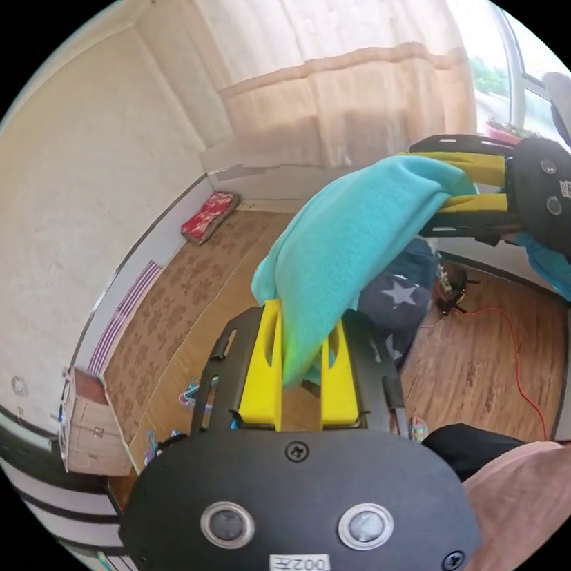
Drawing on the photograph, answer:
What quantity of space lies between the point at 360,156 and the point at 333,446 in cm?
116.0

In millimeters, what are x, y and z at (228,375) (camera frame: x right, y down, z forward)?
(-24, 36, 73)

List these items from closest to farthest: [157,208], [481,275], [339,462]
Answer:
[339,462] < [481,275] < [157,208]

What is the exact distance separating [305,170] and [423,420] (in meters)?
1.68

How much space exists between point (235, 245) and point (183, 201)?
85.5 cm

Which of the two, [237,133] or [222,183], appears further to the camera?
[222,183]

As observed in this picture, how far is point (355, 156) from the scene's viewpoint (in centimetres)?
87.9

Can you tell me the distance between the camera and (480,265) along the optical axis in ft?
3.26

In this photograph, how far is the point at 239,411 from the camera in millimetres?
60

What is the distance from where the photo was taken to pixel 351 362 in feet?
0.24

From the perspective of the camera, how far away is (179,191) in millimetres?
1605

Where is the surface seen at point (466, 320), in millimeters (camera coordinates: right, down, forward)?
(1205, 212, 935)

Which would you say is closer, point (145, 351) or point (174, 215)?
point (145, 351)

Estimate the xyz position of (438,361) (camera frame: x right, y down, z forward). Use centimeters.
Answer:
(91.7, 45.0, 89.1)

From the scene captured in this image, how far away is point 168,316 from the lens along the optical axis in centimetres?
125.4

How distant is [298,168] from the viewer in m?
1.18

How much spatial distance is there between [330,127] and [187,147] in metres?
1.45

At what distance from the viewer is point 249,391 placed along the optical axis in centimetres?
6.7

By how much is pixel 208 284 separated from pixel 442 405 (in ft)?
5.37

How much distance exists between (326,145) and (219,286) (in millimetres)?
1019

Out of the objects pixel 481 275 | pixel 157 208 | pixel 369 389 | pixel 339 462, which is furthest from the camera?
pixel 157 208

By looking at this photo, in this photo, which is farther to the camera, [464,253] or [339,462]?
[464,253]

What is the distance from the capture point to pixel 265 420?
0.06 meters
